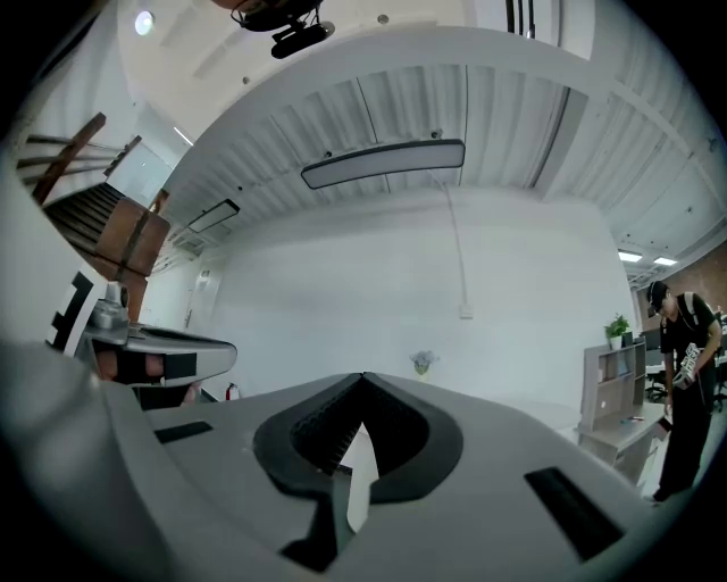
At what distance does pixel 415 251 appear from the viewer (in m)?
1.40

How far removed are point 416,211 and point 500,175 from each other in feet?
3.25

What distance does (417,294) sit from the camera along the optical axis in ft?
4.15

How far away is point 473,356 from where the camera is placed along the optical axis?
99.1 centimetres

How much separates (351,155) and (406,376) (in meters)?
1.60

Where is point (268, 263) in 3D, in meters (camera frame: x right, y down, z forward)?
(-1.148, -0.285, 1.916)

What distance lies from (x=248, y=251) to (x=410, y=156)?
234.1cm

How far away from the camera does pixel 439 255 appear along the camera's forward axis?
1.32 m

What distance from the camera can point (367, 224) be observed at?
65.51 inches

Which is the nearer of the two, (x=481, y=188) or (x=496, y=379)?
(x=496, y=379)

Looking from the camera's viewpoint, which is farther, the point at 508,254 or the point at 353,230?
the point at 353,230

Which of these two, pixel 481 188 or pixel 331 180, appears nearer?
pixel 331 180

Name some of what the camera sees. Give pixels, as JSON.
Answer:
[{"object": "potted plant", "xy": [617, 330]}, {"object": "slatted ceiling", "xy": [476, 101]}, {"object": "person", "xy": [683, 380]}]

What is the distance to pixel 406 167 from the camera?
1071mm

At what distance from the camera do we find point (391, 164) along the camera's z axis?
3.481 feet

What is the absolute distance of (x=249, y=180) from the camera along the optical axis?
1.58m

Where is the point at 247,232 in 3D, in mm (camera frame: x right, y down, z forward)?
(-1879, -876, 2397)

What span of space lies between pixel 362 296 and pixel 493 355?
1058 millimetres
